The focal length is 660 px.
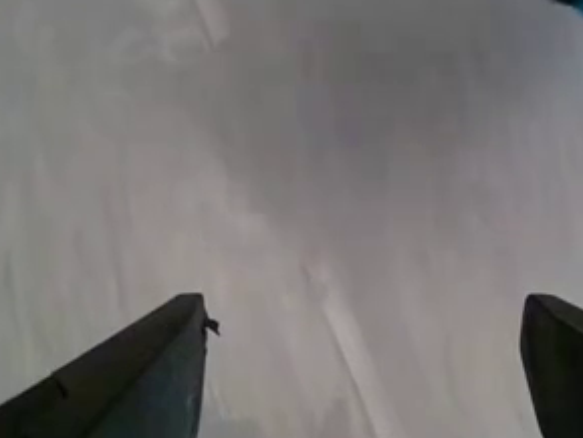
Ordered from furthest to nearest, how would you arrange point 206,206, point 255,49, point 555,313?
1. point 255,49
2. point 206,206
3. point 555,313

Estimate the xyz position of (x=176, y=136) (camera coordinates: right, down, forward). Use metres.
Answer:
(-0.035, -0.025, 0.202)

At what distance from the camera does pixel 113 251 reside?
0.614 ft

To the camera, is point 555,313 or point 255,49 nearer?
point 555,313

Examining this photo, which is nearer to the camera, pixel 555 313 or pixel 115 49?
pixel 555 313

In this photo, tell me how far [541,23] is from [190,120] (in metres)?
0.132

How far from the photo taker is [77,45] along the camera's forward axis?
0.685ft

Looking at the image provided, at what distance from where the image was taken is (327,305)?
0.623ft

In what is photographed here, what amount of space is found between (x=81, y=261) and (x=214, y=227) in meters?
0.039

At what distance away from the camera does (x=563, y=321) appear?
94 mm

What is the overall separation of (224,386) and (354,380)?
1.41 inches

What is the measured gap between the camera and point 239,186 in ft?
0.654

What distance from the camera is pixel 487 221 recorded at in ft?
0.676

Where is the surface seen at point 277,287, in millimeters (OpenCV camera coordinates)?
(-4, 20, 190)

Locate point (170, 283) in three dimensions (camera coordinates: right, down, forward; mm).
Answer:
(-34, 18, 186)

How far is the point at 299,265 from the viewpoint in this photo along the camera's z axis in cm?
19.3

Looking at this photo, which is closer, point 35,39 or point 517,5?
point 35,39

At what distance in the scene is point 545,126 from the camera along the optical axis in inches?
8.72

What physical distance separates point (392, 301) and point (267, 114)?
0.070m

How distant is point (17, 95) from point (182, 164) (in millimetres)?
55

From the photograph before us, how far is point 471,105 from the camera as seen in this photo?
8.67 inches

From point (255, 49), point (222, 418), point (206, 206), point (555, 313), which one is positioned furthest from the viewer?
point (255, 49)

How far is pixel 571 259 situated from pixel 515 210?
0.075 feet
